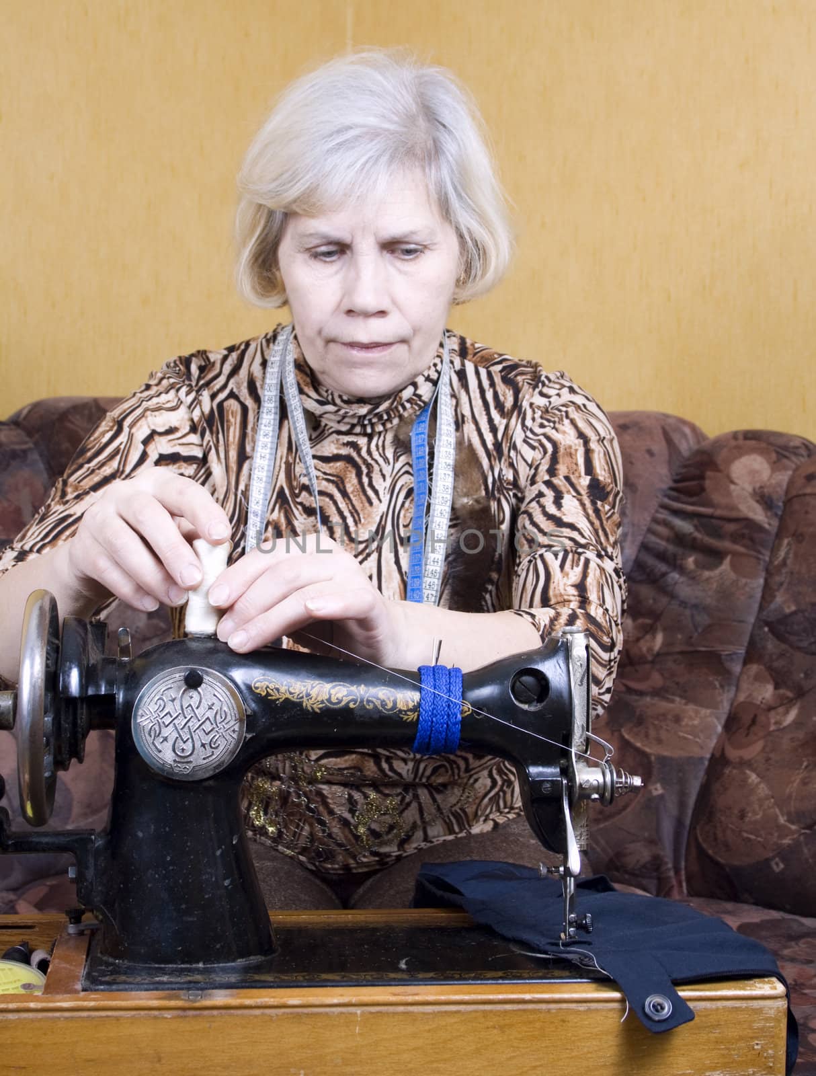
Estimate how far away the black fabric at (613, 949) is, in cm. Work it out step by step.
Edges: (415, 886), (782, 983)
Real span ≈ 29.7 cm
Span in pixels = √((782 − 415)² + (983 − 886)²) = 380 px
Focal length ≈ 1190 px
Depth = focal length × real span ÷ span in pixels = 1190 × 29.7 ÷ 380 = 93.0 cm
